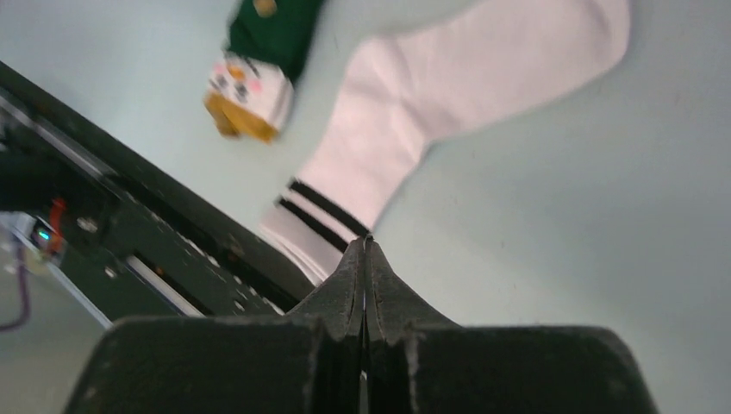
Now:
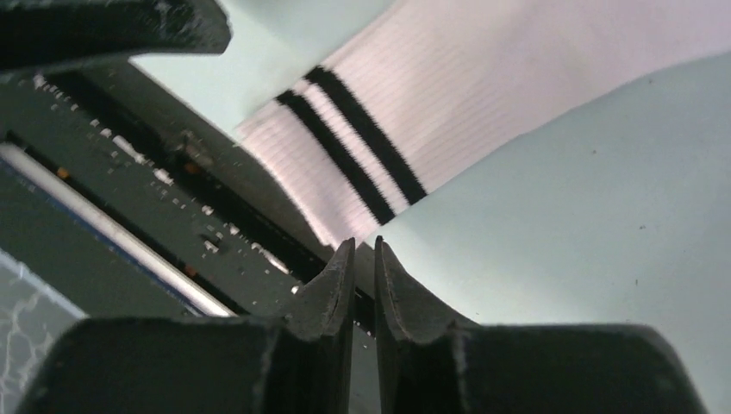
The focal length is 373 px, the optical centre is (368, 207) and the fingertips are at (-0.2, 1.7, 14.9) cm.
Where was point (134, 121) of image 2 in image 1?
[201, 232]
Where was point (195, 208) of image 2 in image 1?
[231, 280]
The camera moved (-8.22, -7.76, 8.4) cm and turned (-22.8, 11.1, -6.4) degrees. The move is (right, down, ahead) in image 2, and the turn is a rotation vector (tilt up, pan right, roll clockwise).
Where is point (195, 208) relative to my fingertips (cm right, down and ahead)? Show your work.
In image 1: (231, 280)
Lens distortion: small
Corrected for the turn = (231, 280) rotated by (22.8, -11.1, 6.4) degrees = (139, 107)
Shift in y = 107 - 208 = -101 px
Pixels from centre = 107 - 207 = -100 px
Depth = (focal length × move down - pixels from centre × move ahead) / shift = (373 × (-7.76) - (-100) × 8.4) / (-101) = (-2894.48 - (-840)) / (-101) = -2054.48 / (-101) = 20.3 cm
Right of the camera = (x - centre x) × depth / focal length = (195 - 368) × 20.3 / 373 = -9.4 cm
Down from the camera = (y - centre y) × depth / focal length = (208 - 207) × 20.3 / 373 = 0.1 cm
Offset = (right, down, depth) - fingertips = (-9.4, 0.1, 20.3) - (-0.2, 1.7, 14.9) = (-9.2, -1.6, 5.4) cm
Between the fingers? no
